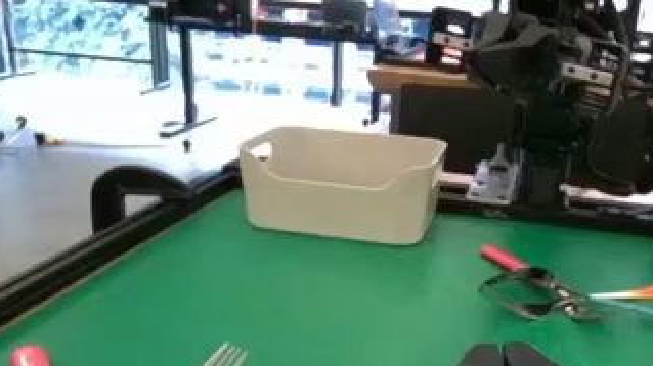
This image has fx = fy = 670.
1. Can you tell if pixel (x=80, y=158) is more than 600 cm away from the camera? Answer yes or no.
No.
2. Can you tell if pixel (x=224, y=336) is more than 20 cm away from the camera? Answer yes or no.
Yes.
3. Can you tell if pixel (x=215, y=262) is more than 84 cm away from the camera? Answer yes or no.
No.
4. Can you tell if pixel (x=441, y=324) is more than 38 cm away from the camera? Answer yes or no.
Yes.
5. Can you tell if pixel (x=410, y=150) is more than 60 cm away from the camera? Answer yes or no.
Yes.
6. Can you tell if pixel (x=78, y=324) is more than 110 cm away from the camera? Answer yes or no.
No.
